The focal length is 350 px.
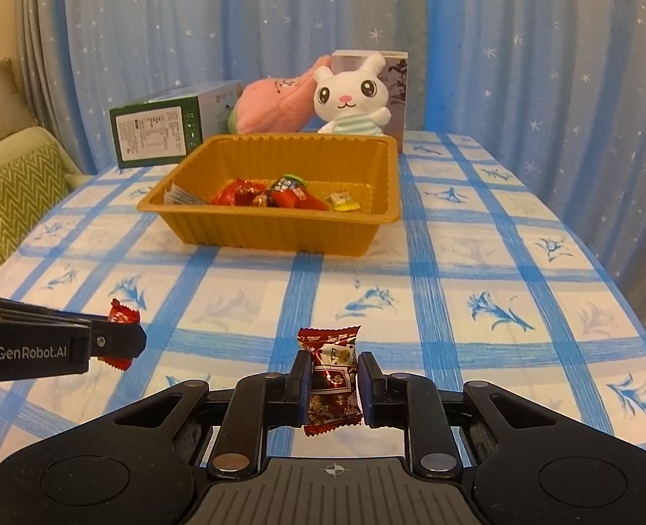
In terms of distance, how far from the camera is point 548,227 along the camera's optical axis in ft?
1.336

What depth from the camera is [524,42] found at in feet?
1.856

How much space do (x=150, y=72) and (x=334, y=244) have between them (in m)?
1.011

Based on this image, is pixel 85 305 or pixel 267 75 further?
pixel 267 75

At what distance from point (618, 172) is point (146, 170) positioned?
3.577ft

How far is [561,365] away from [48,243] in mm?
638

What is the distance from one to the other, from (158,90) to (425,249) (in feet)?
3.378

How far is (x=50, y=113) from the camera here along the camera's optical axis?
107.8 cm

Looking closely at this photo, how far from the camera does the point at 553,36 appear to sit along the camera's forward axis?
21.32 inches

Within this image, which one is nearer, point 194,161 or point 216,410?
point 216,410

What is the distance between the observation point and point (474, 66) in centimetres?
67.9

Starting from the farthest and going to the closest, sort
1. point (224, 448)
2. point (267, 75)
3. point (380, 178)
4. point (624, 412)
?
point (267, 75) > point (380, 178) > point (624, 412) > point (224, 448)

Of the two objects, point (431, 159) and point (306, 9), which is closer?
point (431, 159)

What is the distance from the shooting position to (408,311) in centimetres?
29.8

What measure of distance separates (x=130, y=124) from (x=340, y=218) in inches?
20.35

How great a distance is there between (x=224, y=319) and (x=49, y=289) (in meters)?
0.243

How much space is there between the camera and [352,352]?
5.56 inches

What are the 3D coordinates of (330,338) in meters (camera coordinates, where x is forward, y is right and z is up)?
(0.146, 0.003, -0.032)

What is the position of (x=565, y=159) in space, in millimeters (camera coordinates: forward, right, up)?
(665, 565, 248)

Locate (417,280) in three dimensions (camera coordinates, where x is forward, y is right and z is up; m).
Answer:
(0.331, 0.091, -0.017)

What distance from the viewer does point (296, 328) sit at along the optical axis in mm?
286

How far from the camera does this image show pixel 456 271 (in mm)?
340

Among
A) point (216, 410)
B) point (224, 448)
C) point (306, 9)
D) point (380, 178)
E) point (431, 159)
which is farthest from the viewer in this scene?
point (306, 9)
